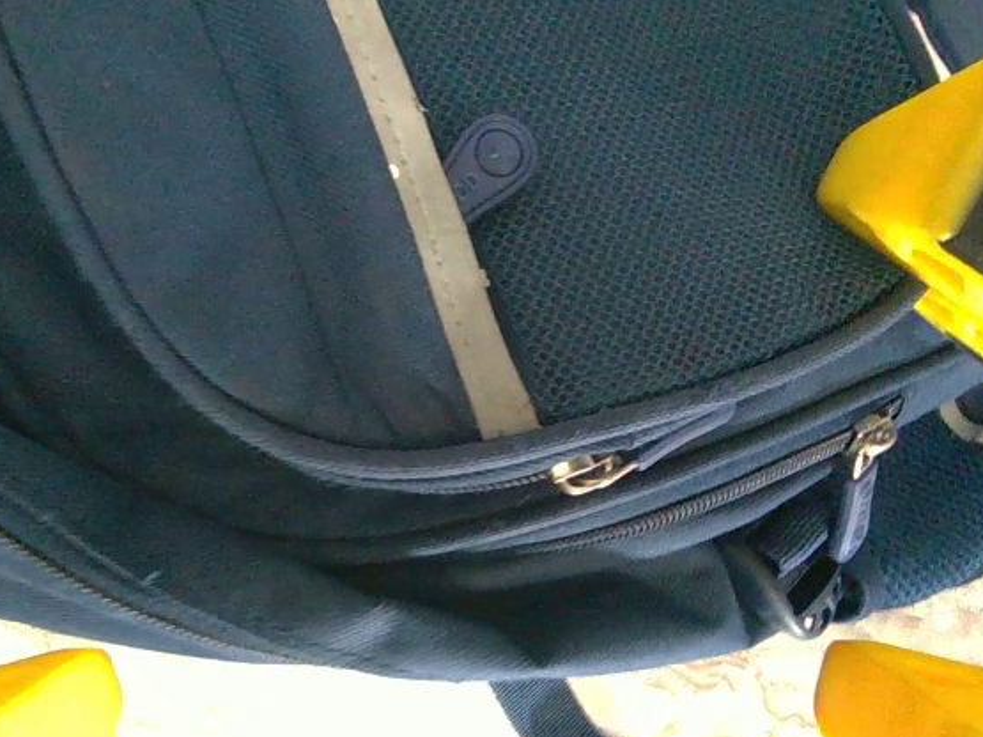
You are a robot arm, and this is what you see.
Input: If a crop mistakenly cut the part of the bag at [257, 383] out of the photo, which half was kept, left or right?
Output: right
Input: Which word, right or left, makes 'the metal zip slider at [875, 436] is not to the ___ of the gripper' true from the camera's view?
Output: left
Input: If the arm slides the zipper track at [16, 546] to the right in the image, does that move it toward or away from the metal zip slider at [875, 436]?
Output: toward
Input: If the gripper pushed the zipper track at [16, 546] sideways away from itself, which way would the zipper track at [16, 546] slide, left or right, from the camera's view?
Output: left
